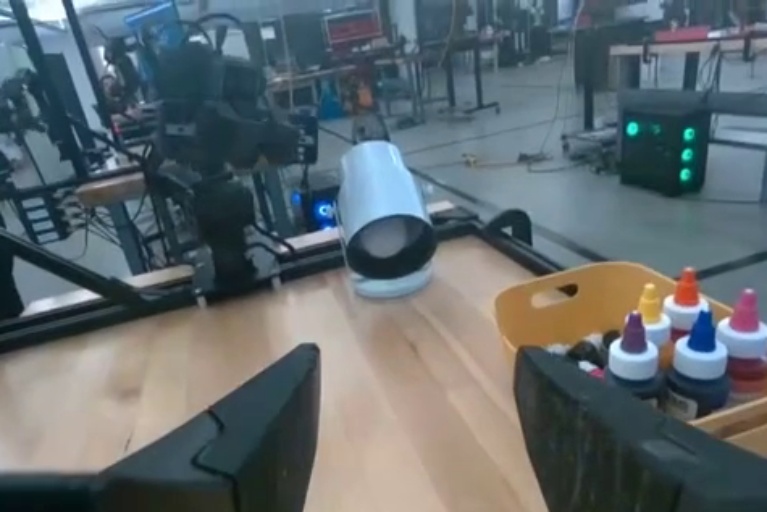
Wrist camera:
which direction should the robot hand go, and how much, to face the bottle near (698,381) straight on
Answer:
Move the gripper 18.6 cm to the right and 10.6 cm down.
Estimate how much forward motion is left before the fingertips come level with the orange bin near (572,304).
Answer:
35.1 cm ahead.
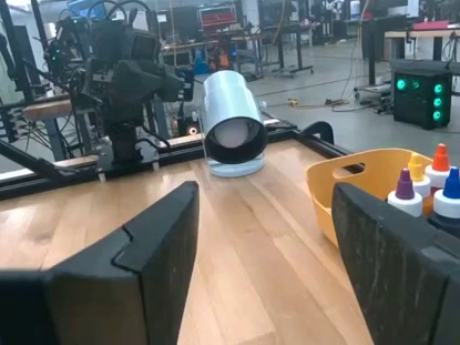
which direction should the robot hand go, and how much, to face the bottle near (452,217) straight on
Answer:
Move the gripper 17.4 cm to the right and 10.5 cm down.
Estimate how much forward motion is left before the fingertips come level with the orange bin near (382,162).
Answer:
33.7 cm ahead.
